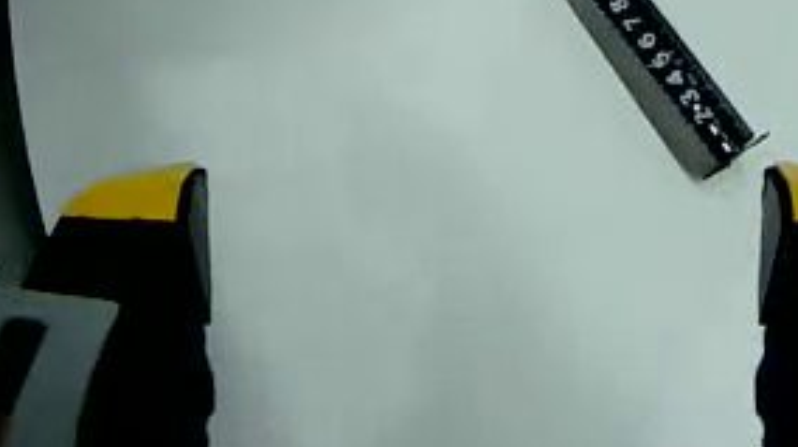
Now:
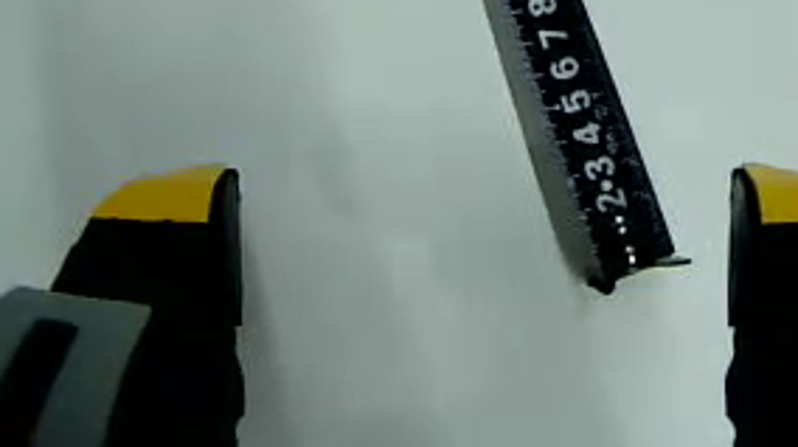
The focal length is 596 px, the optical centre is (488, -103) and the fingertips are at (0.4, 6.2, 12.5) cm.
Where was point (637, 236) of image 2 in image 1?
[729, 133]
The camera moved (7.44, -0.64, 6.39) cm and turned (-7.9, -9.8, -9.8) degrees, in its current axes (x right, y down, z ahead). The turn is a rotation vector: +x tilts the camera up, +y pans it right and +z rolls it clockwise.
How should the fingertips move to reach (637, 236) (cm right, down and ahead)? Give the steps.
Match in image 1: (729, 133)
Lens distortion: too large to triangulate
Depth ≈ 13.4 cm
Right of the camera ≈ 3.9 cm
Down from the camera ≈ 8.9 cm
Offset = (right, down, depth) - fingertips = (3.9, 8.9, 13.4) - (0.4, 6.2, 12.5) = (3.5, 2.7, 0.9) cm
If I closed now, would that point be between the fingertips? no
